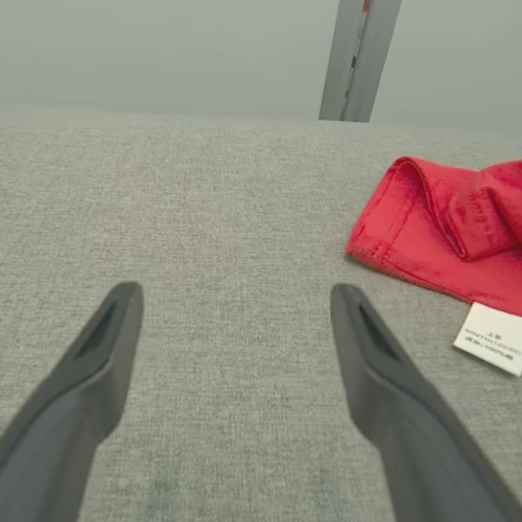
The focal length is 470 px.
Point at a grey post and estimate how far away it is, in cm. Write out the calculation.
Position in the image: (367, 29)
Edges: (335, 25), (393, 35)
Size in pixels = sqrt((393 - 335)**2 + (35 - 25)**2) = 59 px
Actual size ~ 7.6 cm
Depth = focal length * actual size / size in pixels = 470 * 7.6 / 59 = 60.5 cm
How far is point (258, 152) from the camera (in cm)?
30.6
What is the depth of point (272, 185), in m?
0.270
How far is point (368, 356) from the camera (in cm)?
8.2
